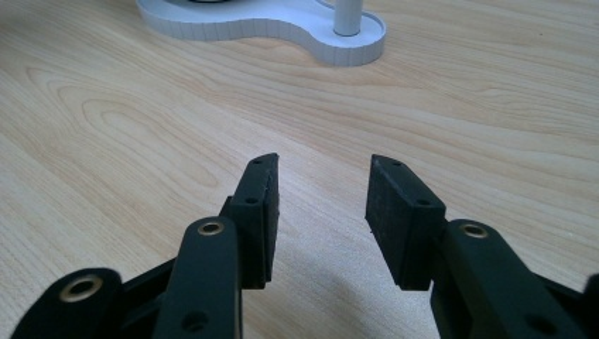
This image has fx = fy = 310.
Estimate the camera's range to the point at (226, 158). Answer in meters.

0.170

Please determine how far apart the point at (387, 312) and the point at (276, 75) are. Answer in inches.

6.5

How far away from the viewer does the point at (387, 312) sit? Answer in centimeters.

11.9

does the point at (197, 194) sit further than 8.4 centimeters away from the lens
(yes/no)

Yes.

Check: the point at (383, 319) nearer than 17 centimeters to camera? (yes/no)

Yes.

